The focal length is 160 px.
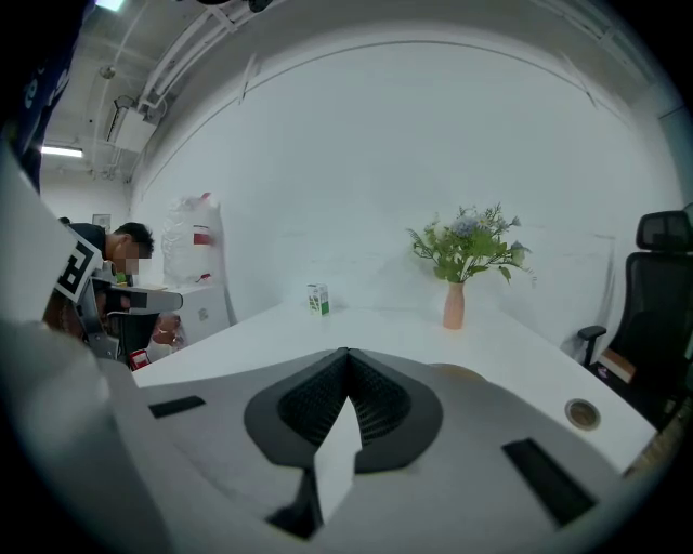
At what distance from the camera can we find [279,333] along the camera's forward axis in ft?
1.419

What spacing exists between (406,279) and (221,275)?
100.5 centimetres

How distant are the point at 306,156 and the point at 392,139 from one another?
1.180ft

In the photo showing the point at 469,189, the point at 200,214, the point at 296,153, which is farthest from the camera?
the point at 200,214

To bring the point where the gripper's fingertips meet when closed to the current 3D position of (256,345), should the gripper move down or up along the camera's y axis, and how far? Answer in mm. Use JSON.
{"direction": "down", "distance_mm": 134}

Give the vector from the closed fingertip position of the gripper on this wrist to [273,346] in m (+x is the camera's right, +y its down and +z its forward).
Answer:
(-0.180, 0.131, 0.256)

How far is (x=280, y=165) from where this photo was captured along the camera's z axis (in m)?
0.646

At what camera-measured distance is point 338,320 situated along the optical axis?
0.518m

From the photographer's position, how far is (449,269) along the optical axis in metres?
0.391

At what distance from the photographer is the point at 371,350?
1.148 feet

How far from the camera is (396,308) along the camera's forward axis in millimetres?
590

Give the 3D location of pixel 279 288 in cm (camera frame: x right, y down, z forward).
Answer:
(-32.1, 7.4, 72.0)

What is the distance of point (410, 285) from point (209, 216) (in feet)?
3.641

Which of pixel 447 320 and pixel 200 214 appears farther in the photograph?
pixel 200 214

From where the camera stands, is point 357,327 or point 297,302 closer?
point 357,327

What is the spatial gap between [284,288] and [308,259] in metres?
0.187

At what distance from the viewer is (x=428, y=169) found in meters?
0.496

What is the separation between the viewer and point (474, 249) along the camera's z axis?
0.305 meters

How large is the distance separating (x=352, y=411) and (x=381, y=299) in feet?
1.437

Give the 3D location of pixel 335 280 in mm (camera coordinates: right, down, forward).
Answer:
(-56, 33, 642)

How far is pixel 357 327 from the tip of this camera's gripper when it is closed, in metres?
0.379

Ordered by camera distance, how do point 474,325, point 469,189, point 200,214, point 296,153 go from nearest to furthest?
point 474,325, point 469,189, point 296,153, point 200,214

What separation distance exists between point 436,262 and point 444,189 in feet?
0.915

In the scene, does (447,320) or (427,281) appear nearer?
(447,320)

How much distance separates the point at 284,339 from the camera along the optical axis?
40.2 cm

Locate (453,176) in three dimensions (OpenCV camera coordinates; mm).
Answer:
(367, -339, 476)

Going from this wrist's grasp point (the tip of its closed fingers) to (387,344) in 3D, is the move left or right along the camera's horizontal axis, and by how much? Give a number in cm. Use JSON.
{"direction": "right", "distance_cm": 9.7}
